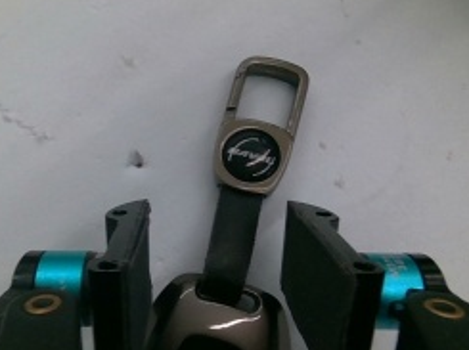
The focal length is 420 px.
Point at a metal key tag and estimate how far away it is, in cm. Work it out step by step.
Location: (255, 144)
Edge pixels: (225, 115), (293, 133)
Size in the image = √((293 - 225)² + (133 - 115)²) = 70 px
Actual size ≈ 2.0 cm
Depth = focal length · actual size / size in the image = 420 · 2.0 / 70 = 12.0 cm
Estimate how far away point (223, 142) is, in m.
0.114
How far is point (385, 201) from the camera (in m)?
0.116
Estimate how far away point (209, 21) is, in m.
0.132
